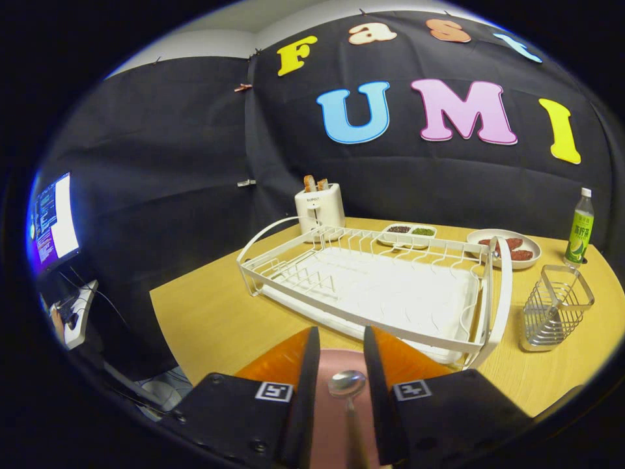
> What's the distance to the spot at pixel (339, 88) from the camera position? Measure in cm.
I'd say 67.1 centimeters.
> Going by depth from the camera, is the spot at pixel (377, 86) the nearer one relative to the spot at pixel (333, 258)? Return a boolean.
False
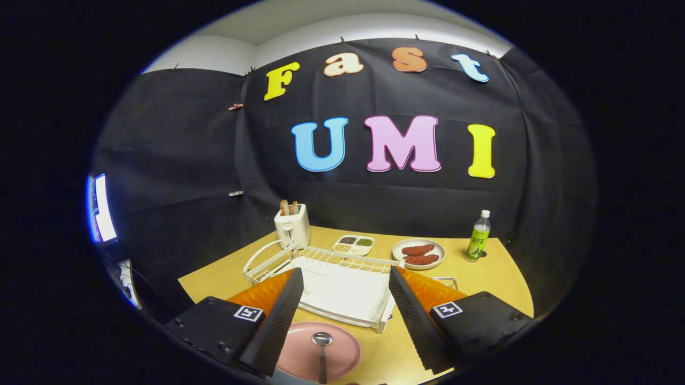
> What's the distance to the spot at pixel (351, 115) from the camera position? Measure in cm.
I'd say 76.3 centimeters.
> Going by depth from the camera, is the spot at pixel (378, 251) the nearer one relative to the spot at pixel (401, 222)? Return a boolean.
True
